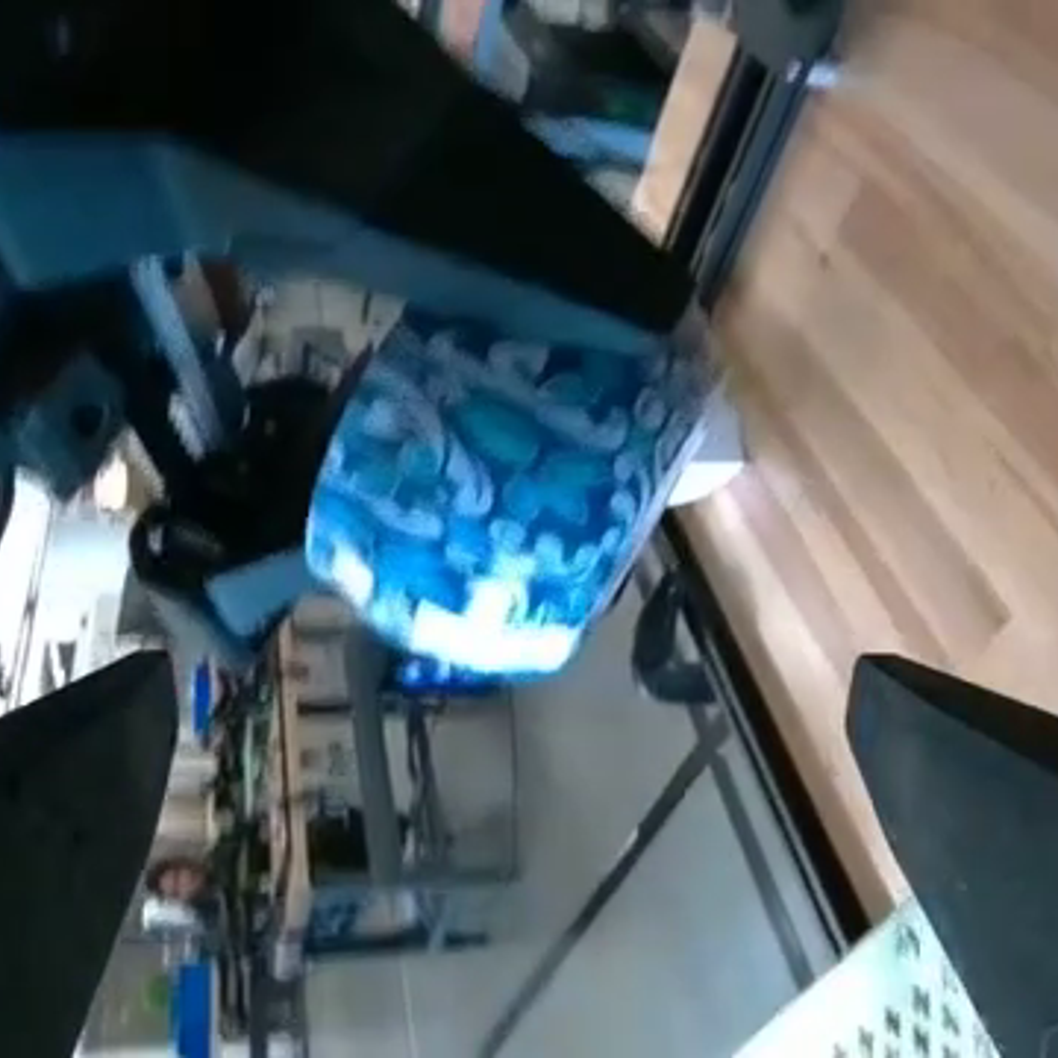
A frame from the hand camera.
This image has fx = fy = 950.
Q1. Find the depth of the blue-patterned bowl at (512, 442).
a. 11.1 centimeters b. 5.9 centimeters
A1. a

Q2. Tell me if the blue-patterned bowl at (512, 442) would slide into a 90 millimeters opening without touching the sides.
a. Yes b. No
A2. a

